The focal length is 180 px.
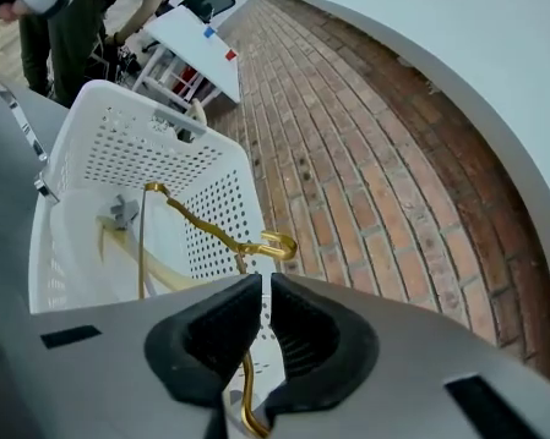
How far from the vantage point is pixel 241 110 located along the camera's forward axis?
0.874 metres

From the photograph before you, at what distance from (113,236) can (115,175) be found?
104 mm

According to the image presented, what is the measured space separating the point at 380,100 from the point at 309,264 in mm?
542

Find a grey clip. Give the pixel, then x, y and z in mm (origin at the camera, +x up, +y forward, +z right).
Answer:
[124, 208], at (9, 263, -255)

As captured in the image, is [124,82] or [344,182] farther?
[124,82]

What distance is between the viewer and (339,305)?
76 millimetres

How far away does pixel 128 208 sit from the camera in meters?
0.264

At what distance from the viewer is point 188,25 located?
0.661 metres

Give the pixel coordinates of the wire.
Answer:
(199, 226)

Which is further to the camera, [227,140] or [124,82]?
[124,82]

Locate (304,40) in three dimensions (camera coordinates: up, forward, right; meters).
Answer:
(0.946, 0.707, 0.173)

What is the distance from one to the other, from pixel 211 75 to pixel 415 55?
2.901ft

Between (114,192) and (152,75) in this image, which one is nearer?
(114,192)

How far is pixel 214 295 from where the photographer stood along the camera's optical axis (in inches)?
3.32

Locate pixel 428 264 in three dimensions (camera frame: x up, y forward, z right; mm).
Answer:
(-113, 352, 335)

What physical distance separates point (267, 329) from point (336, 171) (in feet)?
1.437

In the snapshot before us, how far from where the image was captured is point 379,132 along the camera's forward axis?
1.491ft

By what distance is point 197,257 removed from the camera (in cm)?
35.1

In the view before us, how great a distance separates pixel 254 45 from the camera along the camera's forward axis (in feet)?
3.316
